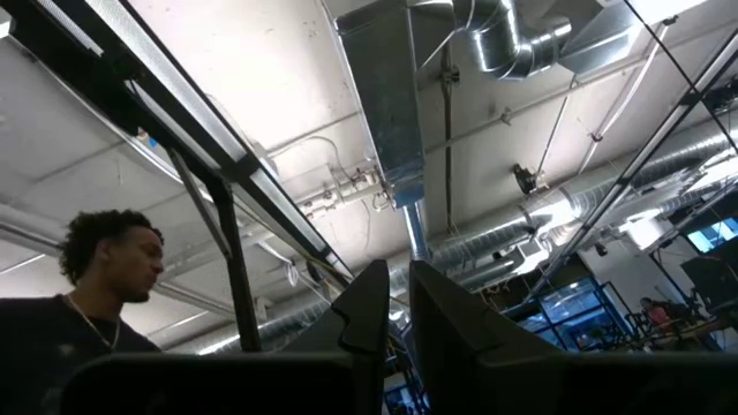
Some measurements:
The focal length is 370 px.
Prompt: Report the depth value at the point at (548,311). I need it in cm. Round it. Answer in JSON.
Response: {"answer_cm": 430}

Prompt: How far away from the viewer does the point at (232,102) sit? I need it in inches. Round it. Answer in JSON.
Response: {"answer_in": 74}

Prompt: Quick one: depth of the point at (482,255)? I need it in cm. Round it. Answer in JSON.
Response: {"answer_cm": 377}

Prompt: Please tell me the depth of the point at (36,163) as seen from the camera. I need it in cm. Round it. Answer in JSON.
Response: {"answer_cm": 193}

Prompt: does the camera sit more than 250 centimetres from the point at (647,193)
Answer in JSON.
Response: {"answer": true}

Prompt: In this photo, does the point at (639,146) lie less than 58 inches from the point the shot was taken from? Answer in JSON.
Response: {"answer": false}

